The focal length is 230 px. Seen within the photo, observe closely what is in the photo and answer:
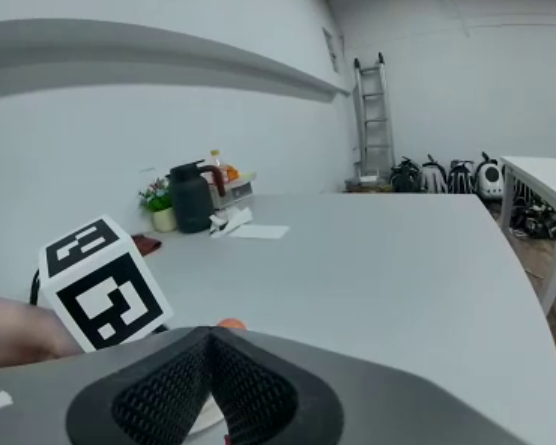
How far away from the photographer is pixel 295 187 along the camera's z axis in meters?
1.756

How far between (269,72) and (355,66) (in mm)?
2147

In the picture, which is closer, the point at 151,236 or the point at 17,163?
the point at 17,163

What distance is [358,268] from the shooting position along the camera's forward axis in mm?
413

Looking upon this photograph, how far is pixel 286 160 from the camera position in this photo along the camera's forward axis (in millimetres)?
1634

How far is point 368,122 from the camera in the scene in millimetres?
3104

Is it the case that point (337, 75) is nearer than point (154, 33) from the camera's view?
No

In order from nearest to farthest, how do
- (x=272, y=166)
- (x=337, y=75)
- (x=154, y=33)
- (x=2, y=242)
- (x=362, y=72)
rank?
(x=2, y=242) < (x=154, y=33) < (x=272, y=166) < (x=337, y=75) < (x=362, y=72)

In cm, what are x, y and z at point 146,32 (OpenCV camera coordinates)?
(-40.6, -66.0, 53.8)

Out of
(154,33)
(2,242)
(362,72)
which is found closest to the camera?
(2,242)

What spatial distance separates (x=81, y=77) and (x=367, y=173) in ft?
11.416

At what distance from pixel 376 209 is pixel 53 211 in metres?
0.944

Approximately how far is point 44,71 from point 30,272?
63.0cm

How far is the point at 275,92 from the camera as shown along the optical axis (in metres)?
1.511

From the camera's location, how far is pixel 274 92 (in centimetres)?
149.1

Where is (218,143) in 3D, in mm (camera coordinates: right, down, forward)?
(-278, -388, 1044)

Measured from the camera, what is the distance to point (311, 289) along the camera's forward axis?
1.232ft

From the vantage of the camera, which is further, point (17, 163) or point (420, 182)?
point (420, 182)

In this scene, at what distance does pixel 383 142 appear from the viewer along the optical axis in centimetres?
311.0

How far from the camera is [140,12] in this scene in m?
0.482

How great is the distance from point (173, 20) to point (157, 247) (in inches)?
32.65

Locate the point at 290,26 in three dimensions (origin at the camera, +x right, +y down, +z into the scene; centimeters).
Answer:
(18.7, -149.0, 144.8)

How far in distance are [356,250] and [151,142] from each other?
0.766 meters
